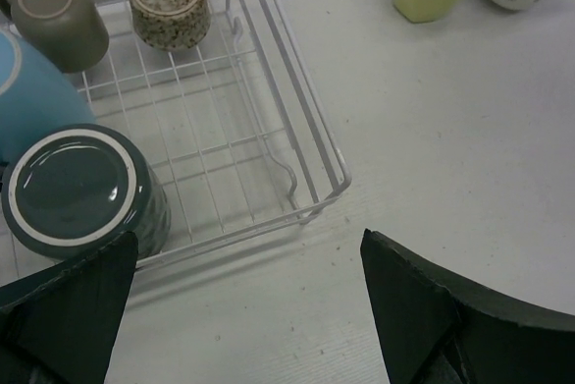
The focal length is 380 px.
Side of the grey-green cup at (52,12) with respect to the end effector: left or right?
left
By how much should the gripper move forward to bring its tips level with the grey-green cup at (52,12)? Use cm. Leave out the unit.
21.4
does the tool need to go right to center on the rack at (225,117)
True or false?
false
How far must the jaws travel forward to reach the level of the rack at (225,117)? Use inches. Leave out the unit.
9.2
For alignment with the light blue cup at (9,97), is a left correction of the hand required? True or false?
true
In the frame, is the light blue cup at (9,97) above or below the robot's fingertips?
above
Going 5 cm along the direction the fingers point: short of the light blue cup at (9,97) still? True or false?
true
